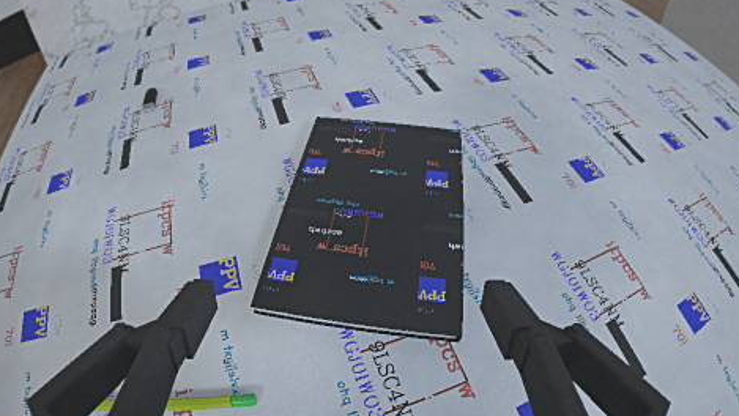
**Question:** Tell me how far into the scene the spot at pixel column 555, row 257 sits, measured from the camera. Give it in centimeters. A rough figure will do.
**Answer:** 27 cm

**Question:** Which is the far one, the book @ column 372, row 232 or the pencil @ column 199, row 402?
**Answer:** the book

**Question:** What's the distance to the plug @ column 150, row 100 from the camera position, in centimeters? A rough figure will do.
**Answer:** 38 cm

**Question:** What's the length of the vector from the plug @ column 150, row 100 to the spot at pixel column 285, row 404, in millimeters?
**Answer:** 348 mm

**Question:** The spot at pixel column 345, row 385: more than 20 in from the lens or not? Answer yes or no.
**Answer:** no

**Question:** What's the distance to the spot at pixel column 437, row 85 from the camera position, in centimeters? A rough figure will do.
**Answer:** 41 cm

